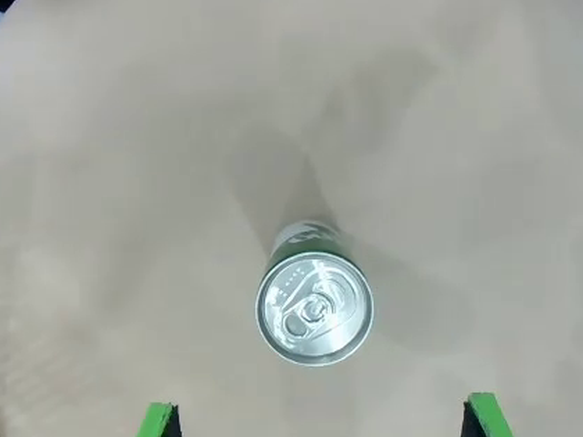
sensor-to-point (449, 131) distance: 13 in
point (492, 45) depth estimate: 13 in
est. distance point (449, 131) to point (267, 206): 5 in
estimated depth of point (250, 408): 14 in
